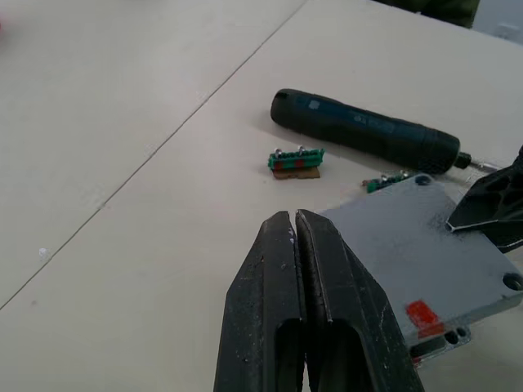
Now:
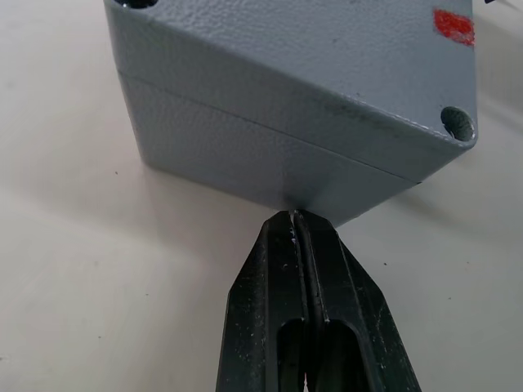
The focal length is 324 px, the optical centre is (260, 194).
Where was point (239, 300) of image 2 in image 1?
on the gripper
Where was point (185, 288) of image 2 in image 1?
out of view
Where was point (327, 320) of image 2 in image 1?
on the gripper
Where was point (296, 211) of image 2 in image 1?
on the gripper
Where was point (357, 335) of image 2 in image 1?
on the gripper
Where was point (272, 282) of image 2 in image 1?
on the gripper
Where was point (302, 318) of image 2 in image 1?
on the gripper
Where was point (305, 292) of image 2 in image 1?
on the gripper
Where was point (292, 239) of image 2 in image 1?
on the gripper
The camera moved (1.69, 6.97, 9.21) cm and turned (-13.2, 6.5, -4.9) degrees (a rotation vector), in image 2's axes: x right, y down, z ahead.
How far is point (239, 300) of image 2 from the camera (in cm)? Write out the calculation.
Same point in image 1: it moves with the camera, so can't triangulate
Depth by eye ≈ 6.2 cm
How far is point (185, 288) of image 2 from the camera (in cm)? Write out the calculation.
Same point in image 1: out of view, so can't triangulate
Depth by eye ≈ 9.5 cm
